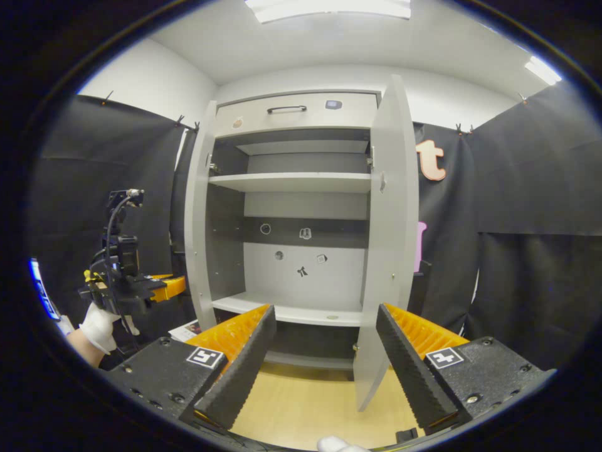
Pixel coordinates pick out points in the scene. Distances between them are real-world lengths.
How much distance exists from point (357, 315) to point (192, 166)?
72.2 cm

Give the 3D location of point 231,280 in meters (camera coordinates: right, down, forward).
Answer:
(-0.274, 0.236, 0.717)

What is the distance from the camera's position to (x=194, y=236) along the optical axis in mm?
503

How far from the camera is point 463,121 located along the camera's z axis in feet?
2.92

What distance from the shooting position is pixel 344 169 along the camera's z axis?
2.444ft

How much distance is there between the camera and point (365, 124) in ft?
1.50

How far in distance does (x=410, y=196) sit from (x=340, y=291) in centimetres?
67.1

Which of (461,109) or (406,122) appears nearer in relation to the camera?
(406,122)

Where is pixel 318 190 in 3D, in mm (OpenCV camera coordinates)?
(60, -143, 700)

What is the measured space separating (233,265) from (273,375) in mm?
544

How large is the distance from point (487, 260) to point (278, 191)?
1.15 metres

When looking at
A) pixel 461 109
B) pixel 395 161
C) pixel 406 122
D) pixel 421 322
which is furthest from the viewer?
pixel 461 109

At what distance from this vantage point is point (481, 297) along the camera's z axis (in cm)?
71.4

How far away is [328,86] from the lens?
1.21m

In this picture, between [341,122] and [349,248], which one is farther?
[349,248]

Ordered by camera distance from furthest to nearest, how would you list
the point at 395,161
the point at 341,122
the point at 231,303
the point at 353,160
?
the point at 353,160 → the point at 231,303 → the point at 341,122 → the point at 395,161

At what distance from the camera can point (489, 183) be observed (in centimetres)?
71.8

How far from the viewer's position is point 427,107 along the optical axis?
0.97 meters

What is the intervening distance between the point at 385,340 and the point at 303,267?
71.0 cm

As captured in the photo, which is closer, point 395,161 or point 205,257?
point 395,161

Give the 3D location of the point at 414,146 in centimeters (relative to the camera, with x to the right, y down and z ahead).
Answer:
(14.0, -11.6, 20.5)

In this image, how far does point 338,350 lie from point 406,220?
2.228ft

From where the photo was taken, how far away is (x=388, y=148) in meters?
0.29
